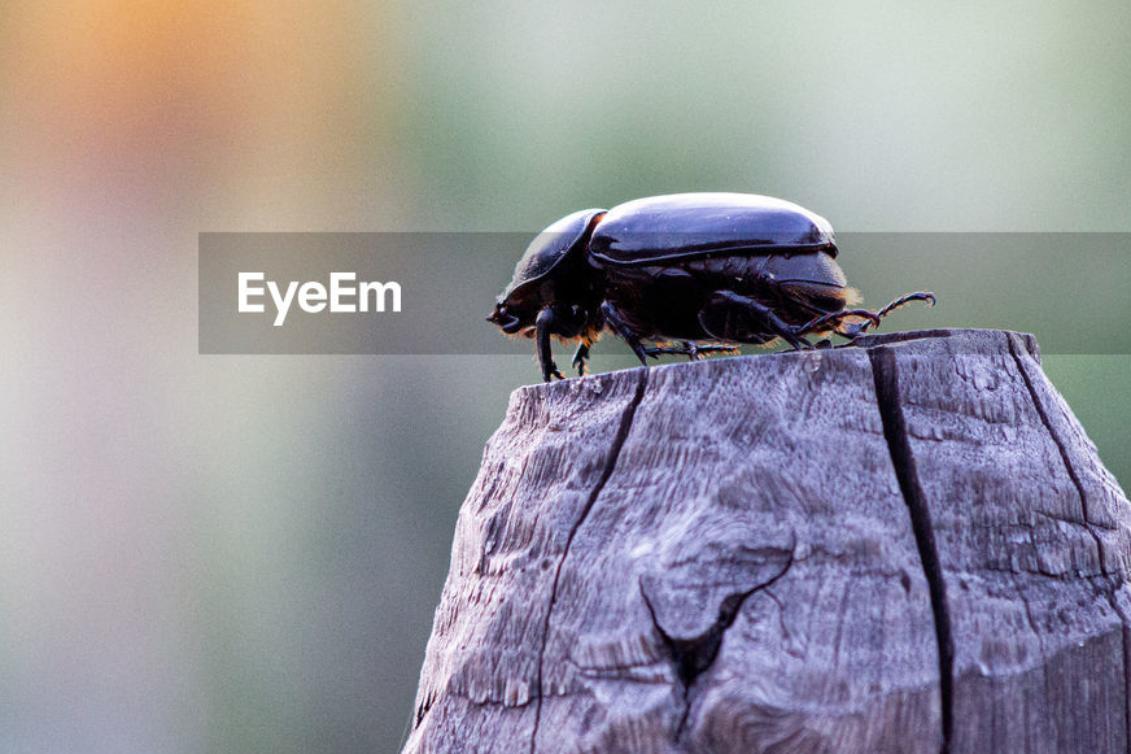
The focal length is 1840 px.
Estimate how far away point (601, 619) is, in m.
0.169
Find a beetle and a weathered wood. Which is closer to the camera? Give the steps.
Beetle: pixel (684, 279), depth ≈ 21.0 cm
Weathered wood: pixel (798, 610), depth ≈ 16.6 cm
Compare the depths: 16.6 < 21.0
Closer to the camera: weathered wood
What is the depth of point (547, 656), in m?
0.171
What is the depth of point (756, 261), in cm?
20.6
